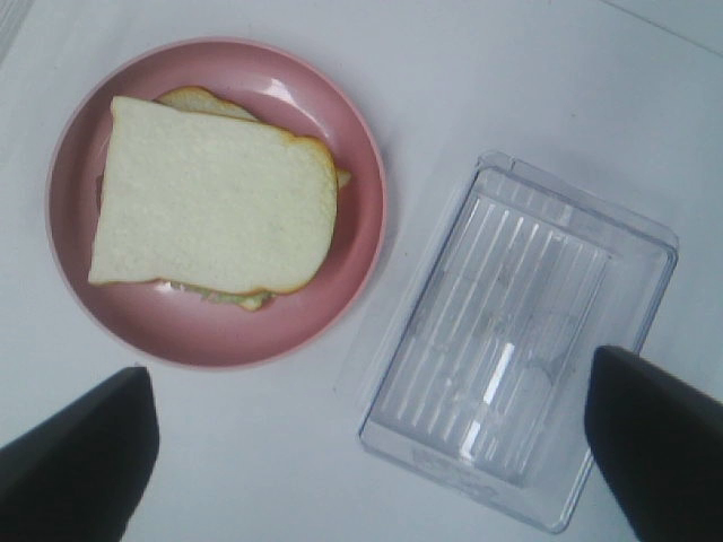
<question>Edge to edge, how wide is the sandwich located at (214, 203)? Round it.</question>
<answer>5 inches, roughly.</answer>
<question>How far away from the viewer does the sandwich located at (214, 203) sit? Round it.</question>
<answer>I'd estimate 13 inches.</answer>
